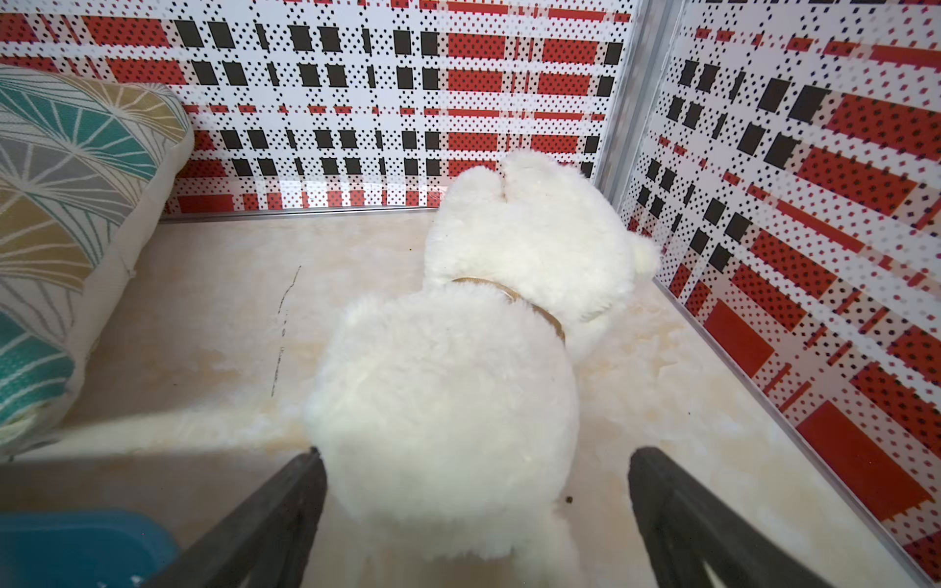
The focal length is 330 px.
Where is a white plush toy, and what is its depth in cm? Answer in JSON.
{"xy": [442, 411], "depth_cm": 11.8}
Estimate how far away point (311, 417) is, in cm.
13.1
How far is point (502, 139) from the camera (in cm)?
46.2
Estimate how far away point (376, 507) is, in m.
0.11
